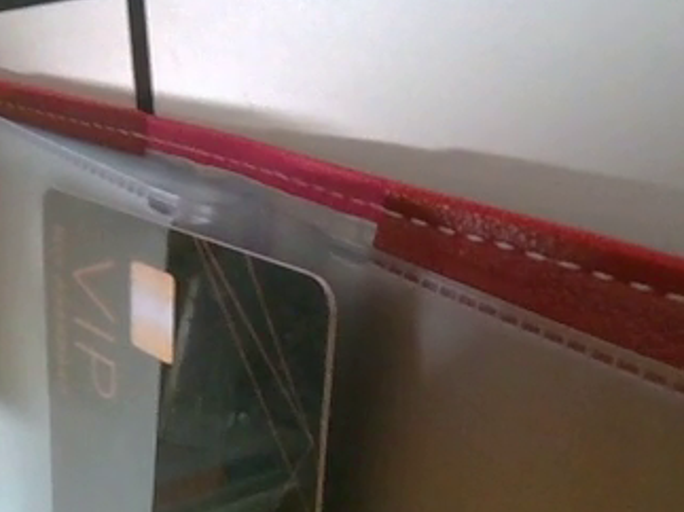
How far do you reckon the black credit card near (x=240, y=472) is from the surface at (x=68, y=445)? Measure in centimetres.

4.0 cm.

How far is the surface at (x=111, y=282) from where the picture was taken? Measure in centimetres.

10.2 cm.

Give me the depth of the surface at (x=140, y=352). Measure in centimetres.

10.0 cm.

